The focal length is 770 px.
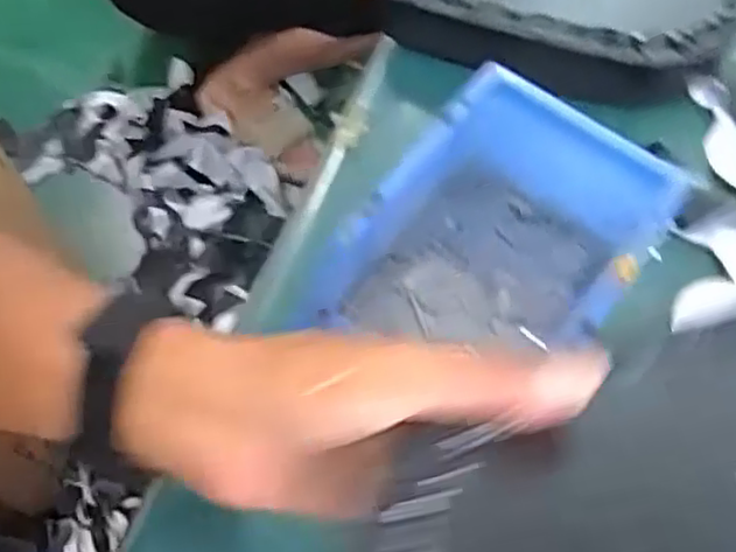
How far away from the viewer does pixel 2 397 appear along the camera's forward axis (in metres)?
0.28

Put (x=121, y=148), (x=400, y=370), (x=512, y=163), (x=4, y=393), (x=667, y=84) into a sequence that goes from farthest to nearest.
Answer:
(x=121, y=148), (x=667, y=84), (x=512, y=163), (x=4, y=393), (x=400, y=370)

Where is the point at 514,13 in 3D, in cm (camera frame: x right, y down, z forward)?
(8.7, -15.9, 47.0)

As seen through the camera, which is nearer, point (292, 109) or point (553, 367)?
point (553, 367)

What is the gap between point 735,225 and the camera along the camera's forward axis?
46.7cm

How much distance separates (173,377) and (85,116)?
46.55 inches

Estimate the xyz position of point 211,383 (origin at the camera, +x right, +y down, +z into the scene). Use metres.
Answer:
(-0.050, 0.034, 0.238)

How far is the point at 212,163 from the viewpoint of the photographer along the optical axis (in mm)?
1181

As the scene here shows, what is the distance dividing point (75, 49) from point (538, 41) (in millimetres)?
1112

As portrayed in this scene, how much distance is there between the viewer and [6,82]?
56.14 inches

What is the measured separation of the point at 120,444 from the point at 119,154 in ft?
3.56

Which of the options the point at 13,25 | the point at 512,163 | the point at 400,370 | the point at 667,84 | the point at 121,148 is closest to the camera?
the point at 400,370

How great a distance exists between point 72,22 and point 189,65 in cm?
24.6

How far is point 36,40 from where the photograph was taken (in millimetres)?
1365

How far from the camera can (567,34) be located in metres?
0.47

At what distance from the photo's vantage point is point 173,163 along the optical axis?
118.7cm

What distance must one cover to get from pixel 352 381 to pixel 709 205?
0.32 m

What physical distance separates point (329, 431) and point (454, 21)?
31.9cm

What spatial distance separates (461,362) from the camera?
23.4 cm

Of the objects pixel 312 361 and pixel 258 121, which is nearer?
pixel 312 361

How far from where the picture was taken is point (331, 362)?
0.767ft

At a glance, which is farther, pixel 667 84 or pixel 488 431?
pixel 667 84

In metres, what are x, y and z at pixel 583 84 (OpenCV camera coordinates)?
(0.137, -0.124, 0.506)
